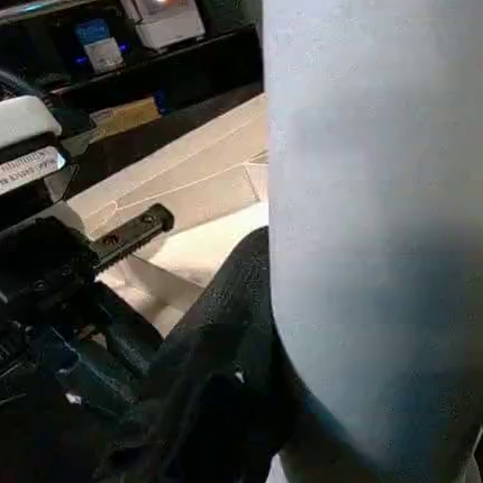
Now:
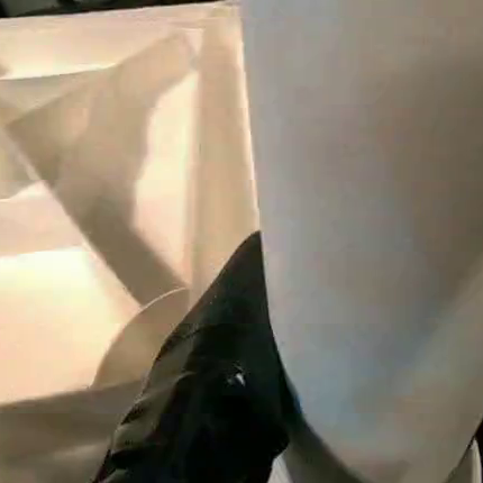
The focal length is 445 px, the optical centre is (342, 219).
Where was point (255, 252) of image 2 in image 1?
on the gripper
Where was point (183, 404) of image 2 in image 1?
on the gripper
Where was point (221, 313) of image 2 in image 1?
on the gripper
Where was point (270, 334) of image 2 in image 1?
on the gripper
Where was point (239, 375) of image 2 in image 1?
on the gripper
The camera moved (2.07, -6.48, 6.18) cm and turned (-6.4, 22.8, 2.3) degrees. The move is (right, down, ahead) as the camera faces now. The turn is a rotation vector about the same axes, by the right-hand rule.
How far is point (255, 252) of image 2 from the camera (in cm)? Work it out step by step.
In image 1: it moves with the camera, so can't triangulate
Depth by eye ≈ 8.2 cm
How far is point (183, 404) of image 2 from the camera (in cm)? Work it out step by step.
In image 1: it moves with the camera, so can't triangulate
Depth by eye ≈ 5.5 cm
